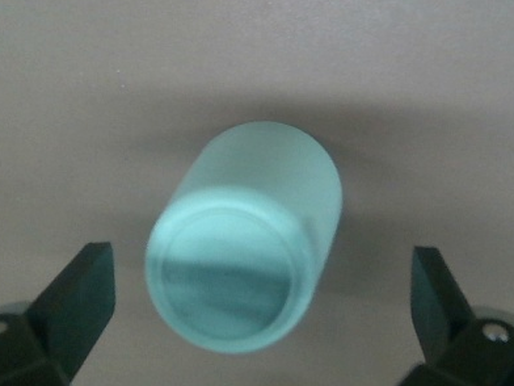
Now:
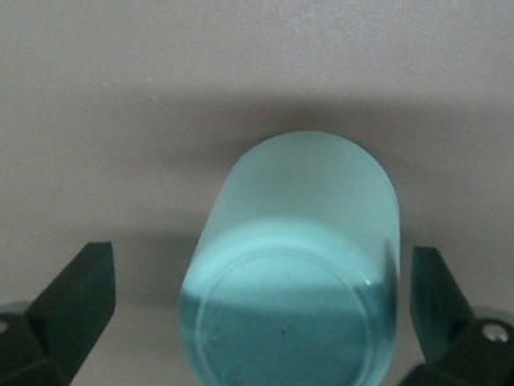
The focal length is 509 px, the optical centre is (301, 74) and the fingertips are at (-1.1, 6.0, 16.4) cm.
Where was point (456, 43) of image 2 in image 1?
[378, 49]
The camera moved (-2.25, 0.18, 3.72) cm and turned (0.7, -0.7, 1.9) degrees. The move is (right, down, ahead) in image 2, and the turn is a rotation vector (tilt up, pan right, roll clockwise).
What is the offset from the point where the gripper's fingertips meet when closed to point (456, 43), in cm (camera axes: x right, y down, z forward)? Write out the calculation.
Match in image 1: (378, 49)
Lens distortion: small
With the camera's turn undone = (378, 49) rotated by (-0.7, 0.7, -1.9) degrees = (384, 53)
Disparity in x = 384 - 456 = -72 px
Pixels from centre = 384 - 301 = 83 px
Depth = (focal length · move right - pixels from centre · move ahead) / disparity = (509 · (-2.25) - 83 · 3.72) / (-72) = (-1145.25 - 308.76) / (-72) = -1454.01 / (-72) = 20.2 cm
Right of the camera = (x - centre x) · depth / focal length = (456 - 301) · 20.2 / 509 = 6.2 cm
Down from the camera = (y - centre y) · depth / focal length = (43 - 74) · 20.2 / 509 = -1.2 cm
Offset = (right, down, depth) - fingertips = (6.2, -1.2, 20.2) - (-1.1, 6.0, 16.4) = (7.3, -7.2, 3.8) cm
Would closing now pinch that exact spot? no
